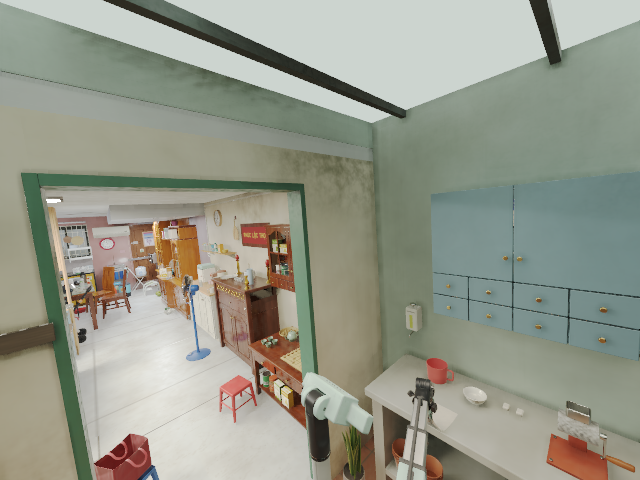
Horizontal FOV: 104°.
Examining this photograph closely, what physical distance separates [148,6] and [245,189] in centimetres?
71.4

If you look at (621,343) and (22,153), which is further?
(621,343)

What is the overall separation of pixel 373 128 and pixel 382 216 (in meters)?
0.703

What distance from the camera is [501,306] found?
1.296m

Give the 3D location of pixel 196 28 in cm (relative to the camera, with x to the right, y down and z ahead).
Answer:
(-41.6, -71.2, 84.3)

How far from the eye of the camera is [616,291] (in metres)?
1.002

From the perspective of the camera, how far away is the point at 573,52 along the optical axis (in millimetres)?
1170

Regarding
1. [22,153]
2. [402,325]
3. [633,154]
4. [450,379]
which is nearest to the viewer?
[22,153]

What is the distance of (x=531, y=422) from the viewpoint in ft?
4.283

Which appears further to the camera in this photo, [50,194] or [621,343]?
[50,194]

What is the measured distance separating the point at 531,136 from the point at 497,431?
152.6cm

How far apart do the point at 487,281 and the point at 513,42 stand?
1146mm

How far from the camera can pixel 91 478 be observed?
911mm

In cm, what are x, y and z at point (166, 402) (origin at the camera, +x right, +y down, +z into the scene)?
(-166.4, 176.2, 271.7)

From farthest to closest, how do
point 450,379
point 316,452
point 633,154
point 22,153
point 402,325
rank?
point 402,325 → point 450,379 → point 633,154 → point 22,153 → point 316,452

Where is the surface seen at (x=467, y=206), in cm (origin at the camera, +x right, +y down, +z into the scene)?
(79.8, -18.1, 135.5)

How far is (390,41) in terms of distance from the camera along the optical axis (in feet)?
3.581

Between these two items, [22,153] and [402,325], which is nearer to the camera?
[22,153]

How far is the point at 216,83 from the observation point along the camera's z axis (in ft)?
3.866

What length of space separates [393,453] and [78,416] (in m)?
1.717

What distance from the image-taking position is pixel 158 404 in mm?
2695

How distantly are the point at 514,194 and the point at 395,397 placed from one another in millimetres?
1324

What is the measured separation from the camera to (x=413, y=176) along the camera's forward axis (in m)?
1.803
